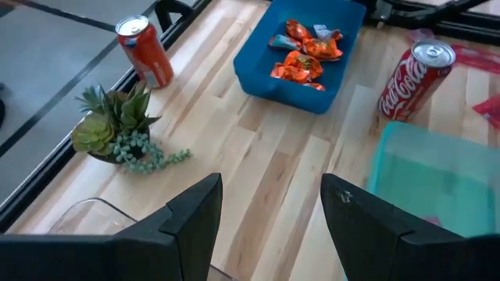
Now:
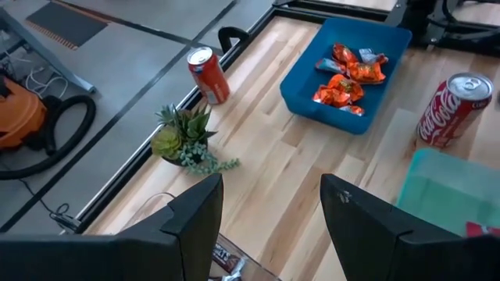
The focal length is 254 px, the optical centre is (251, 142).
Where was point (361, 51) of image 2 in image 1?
[315, 27]
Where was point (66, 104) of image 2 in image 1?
out of view
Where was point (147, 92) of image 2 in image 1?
[74, 87]
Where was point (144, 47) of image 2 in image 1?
[66, 36]
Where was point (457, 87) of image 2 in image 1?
[421, 54]
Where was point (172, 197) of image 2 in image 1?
[106, 204]
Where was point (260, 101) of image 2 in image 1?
[210, 82]
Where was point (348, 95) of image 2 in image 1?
[308, 72]
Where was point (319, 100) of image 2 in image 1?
[278, 76]
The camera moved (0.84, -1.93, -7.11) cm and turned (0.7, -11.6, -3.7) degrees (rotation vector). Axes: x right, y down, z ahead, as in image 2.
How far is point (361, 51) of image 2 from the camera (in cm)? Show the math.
In image 1: (315, 27)
Lens distortion: small
With the camera's turn undone = (315, 27) rotated by (-0.7, 11.6, 3.7) degrees = (381, 28)
Shift in y = 28 - 51 = -23 px
Pixels from centre = 28 - 142 = -114 px
Depth = (focal length * move down - pixels from centre * move ahead) / shift = (254 * (-1.93) - (-114) * (-7.11)) / (-23) = (-490.22 - 810.54) / (-23) = -1300.76 / (-23) = 56.6 cm
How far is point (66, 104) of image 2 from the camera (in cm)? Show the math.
In image 1: out of view, so can't triangulate
Depth by eye ~ 205.3 cm
